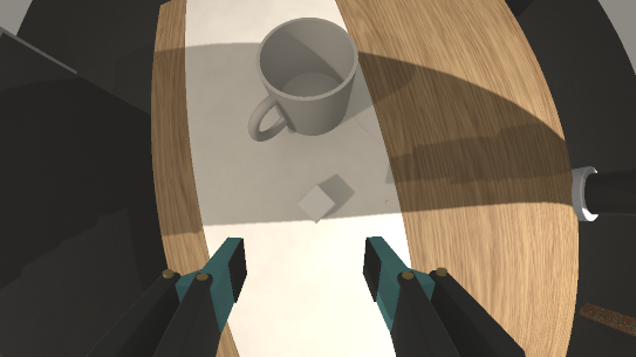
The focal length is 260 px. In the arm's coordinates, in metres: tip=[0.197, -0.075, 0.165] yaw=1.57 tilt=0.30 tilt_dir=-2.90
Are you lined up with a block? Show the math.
Block: pixel (316, 203)
Going straight down, the gripper lands at: (314, 230)
Offset right in the image ~ 0.004 m
Offset up in the image ~ 0.029 m
Image right, in the arm's axes = (cos(yaw), sin(yaw)) = (cos(1.57), sin(1.57)) = (0.001, 1.000)
Image up, in the arm's axes = (-sin(yaw), cos(yaw)) = (-1.000, 0.001)
Move = offset right * image right + offset up * image up = 0.004 * (0.001, 1.000) + 0.029 * (-1.000, 0.001) = (-0.029, 0.004) m
New position = tip + move = (0.197, -0.075) + (-0.029, 0.004) = (0.168, -0.071) m
Length of the move = sqrt((-0.029)**2 + 0.004**2) = 0.029 m
Lined up (within 0.02 m)? 0.029 >= 0.02, so no
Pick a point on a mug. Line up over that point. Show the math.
Mug: pixel (305, 73)
Going straight down, the gripper lands at: (314, 230)
Offset right in the image ~ -0.008 m
Offset up in the image ~ 0.181 m
Image right, in the arm's axes = (cos(yaw), sin(yaw)) = (cos(1.57), sin(1.57)) = (0.001, 1.000)
Image up, in the arm's axes = (-sin(yaw), cos(yaw)) = (-1.000, 0.001)
Move = offset right * image right + offset up * image up = -0.008 * (0.001, 1.000) + 0.181 * (-1.000, 0.001) = (-0.181, -0.008) m
New position = tip + move = (0.197, -0.075) + (-0.181, -0.008) = (0.016, -0.083) m
Length of the move = sqrt((-0.181)**2 + (-0.008)**2) = 0.181 m
Lined up before the move (within 0.02 m)? 0.181 >= 0.02, so no
